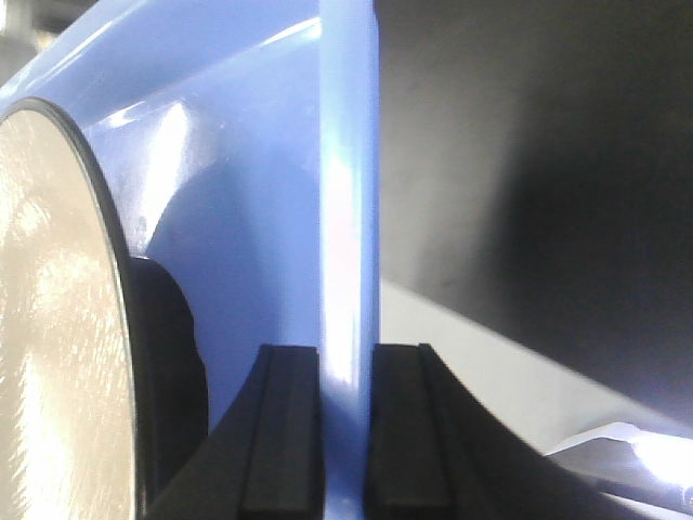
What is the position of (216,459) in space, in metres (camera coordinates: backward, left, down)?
(-0.073, 0.017, 0.029)

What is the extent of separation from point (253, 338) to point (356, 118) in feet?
0.315

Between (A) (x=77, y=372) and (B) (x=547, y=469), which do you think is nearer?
(B) (x=547, y=469)

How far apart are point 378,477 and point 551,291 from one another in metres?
0.275

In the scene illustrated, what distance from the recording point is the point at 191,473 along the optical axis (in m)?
0.070

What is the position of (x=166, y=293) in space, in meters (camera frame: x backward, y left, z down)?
(-0.202, 0.067, 0.019)

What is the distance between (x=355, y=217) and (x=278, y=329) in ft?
0.254

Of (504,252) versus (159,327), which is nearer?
(159,327)

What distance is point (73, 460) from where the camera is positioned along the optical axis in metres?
0.206

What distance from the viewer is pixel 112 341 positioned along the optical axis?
0.180 metres

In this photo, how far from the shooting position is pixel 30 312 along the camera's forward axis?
0.234m

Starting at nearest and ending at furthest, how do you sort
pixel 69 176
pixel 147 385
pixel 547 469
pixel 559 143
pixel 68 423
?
pixel 547 469, pixel 147 385, pixel 69 176, pixel 68 423, pixel 559 143

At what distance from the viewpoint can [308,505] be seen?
0.065 meters

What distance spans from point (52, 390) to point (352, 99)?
18.8 centimetres

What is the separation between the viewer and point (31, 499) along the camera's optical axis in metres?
0.229

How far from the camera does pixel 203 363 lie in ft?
0.609

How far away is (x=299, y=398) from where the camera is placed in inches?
3.46

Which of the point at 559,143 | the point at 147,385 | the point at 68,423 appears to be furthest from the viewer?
the point at 559,143

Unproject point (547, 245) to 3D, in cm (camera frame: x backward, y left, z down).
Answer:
(-32.3, -12.0, 0.1)

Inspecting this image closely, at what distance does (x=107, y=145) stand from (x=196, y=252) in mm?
89

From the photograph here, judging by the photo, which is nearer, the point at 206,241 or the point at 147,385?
the point at 147,385

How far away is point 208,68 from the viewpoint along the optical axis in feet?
0.653

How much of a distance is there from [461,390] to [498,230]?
286 mm
